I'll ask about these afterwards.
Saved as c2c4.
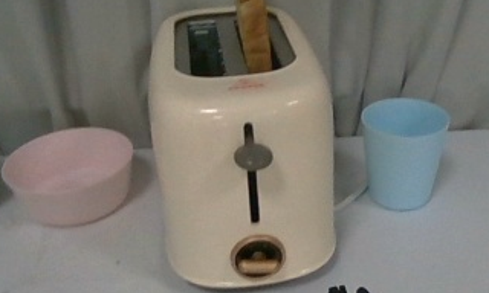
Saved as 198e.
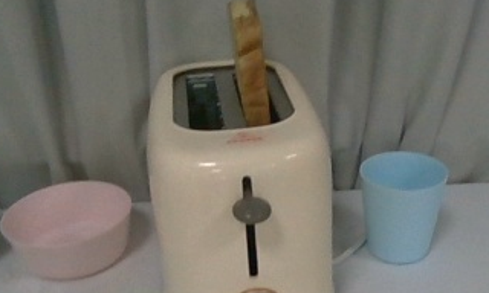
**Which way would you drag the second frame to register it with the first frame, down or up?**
Up

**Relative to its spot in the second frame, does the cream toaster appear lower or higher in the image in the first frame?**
Higher

